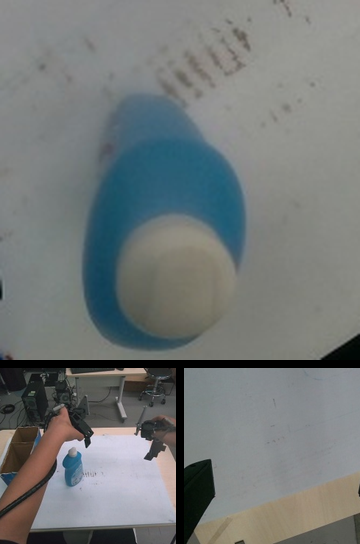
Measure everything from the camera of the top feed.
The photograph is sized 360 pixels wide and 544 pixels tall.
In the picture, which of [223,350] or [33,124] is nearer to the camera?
[33,124]

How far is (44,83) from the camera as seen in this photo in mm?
286

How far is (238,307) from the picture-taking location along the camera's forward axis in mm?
343

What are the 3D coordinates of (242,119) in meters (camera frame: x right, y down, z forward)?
(0.041, -0.040, 0.308)

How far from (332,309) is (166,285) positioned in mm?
275

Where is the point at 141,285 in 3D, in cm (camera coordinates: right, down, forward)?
(-1.0, 2.7, 11.9)

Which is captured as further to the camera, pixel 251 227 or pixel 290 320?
pixel 290 320

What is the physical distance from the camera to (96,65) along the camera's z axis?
0.288 m

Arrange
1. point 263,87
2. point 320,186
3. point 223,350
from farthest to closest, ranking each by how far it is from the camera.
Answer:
point 223,350
point 320,186
point 263,87

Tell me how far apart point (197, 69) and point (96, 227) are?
17.5cm

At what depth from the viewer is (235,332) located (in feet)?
1.142

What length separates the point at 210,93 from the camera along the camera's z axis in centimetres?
30.2

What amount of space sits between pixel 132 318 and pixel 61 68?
0.202 m

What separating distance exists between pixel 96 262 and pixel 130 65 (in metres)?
0.173

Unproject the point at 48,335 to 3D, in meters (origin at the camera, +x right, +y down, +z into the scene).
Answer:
(-0.093, 0.109, 0.329)

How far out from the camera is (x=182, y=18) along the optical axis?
28.7cm

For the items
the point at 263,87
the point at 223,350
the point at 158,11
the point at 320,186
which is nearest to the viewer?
the point at 158,11

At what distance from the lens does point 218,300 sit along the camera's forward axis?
12.1 cm

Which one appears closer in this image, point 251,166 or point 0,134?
point 0,134

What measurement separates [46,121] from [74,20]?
0.064m

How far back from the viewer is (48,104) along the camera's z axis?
290 mm

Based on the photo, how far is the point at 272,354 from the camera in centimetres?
35.7

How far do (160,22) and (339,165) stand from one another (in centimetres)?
15.5
